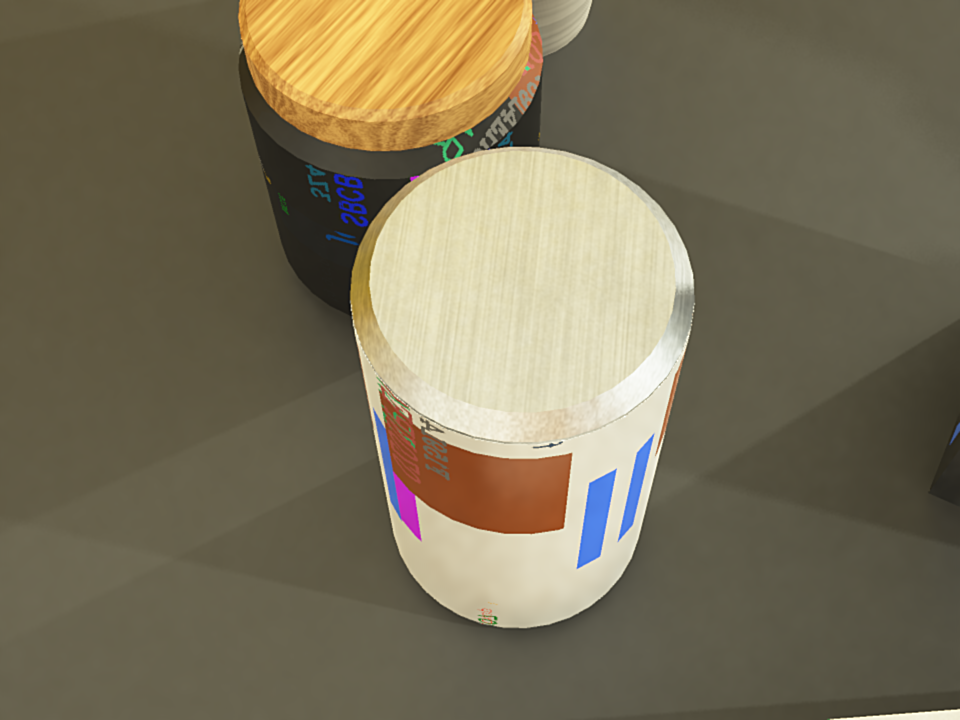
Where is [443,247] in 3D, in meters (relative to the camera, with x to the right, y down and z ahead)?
(-0.007, -0.022, 0.262)

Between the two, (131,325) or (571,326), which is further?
(131,325)

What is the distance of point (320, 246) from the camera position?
36.2 centimetres

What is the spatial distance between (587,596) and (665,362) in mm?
105

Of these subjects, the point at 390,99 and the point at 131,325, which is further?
the point at 131,325

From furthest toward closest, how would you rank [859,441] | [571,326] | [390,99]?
1. [859,441]
2. [390,99]
3. [571,326]

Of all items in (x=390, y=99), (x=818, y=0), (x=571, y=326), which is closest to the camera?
(x=571, y=326)

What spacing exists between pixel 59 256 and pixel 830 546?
23.6 cm

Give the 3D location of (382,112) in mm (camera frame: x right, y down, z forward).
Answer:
(-22, -56, 310)

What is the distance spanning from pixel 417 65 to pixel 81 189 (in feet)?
0.49

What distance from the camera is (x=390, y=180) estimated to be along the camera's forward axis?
326 mm

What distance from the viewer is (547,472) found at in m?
0.26

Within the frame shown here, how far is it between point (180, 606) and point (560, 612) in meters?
0.10

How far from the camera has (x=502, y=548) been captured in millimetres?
296

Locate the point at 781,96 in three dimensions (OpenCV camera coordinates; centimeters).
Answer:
(9.5, -8.3, 43.2)

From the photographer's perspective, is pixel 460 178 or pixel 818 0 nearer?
pixel 460 178

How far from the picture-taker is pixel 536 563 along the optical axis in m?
0.30

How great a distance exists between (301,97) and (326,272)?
0.07 m

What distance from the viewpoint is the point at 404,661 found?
34.8 centimetres

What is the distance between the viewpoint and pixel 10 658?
0.35 m

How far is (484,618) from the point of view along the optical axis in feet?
1.13

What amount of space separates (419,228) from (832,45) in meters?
0.23

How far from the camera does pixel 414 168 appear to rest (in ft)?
1.07
